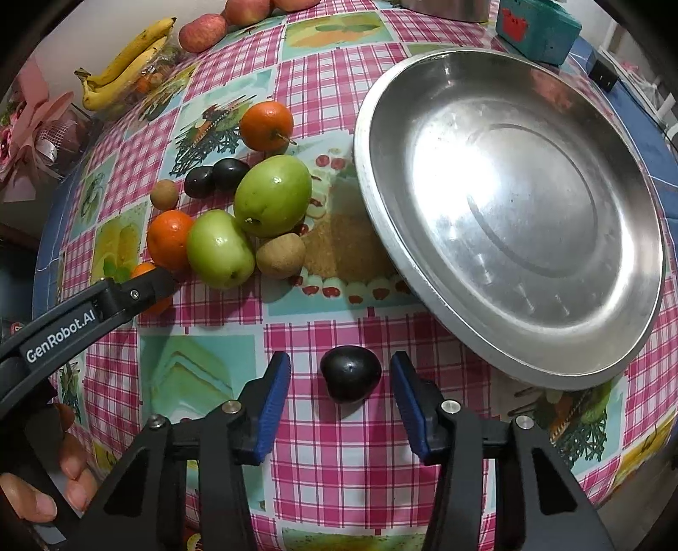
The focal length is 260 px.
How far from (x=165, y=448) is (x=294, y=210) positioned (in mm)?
116

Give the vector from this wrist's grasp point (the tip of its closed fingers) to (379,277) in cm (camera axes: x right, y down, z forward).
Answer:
(2.1, -4.4, 0.7)

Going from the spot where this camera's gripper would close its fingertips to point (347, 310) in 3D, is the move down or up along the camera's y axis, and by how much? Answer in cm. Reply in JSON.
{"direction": "up", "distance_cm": 2.7}

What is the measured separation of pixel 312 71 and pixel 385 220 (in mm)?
183

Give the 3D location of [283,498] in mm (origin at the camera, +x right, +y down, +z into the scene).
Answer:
(-33, 124, 117)

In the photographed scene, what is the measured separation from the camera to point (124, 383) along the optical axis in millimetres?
161

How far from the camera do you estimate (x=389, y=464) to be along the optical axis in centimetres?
11.3

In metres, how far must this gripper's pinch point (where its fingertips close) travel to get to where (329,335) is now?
0.016

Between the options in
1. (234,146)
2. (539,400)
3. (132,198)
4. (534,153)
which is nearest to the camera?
(539,400)

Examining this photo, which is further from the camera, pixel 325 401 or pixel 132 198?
pixel 132 198

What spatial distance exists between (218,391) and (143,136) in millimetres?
313

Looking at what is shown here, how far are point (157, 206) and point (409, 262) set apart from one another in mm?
192

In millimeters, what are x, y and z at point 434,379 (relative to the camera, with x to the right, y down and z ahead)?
(49, 45, 121)

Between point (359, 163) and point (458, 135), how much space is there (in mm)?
87

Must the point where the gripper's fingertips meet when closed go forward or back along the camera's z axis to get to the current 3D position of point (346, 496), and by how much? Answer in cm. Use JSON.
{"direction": "back", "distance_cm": 1.8}

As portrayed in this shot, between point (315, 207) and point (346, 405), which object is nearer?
point (346, 405)

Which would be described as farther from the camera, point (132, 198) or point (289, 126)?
point (132, 198)

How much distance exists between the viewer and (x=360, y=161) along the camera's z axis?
0.367 ft

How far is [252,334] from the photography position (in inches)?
5.74

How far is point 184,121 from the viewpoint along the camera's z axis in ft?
0.643

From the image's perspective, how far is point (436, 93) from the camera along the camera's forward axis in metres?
0.134

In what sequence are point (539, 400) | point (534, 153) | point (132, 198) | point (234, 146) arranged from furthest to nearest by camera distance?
1. point (132, 198)
2. point (234, 146)
3. point (534, 153)
4. point (539, 400)

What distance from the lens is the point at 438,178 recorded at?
0.136 m

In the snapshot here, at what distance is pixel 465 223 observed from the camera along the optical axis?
13.0 centimetres

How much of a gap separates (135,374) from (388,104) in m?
0.269

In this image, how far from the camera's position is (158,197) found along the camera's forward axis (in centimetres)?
15.7

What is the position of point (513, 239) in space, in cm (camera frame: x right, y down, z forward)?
(10.2, -3.0, 12.4)
